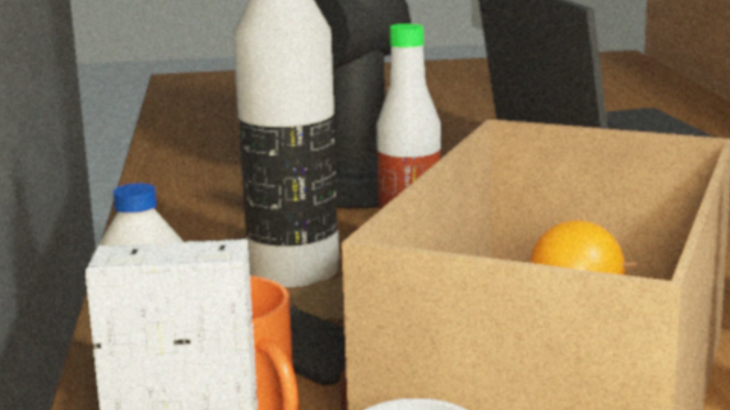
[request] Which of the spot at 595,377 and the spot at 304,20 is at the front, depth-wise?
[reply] The spot at 595,377
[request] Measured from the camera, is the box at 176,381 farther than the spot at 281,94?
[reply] No
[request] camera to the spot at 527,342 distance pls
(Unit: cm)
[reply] Around 64.5 centimeters
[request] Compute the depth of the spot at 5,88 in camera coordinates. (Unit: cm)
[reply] Around 132.5 centimeters
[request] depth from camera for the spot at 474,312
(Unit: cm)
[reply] Around 65.3 centimeters
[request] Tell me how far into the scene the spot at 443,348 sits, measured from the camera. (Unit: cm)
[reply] Around 66.9 centimeters
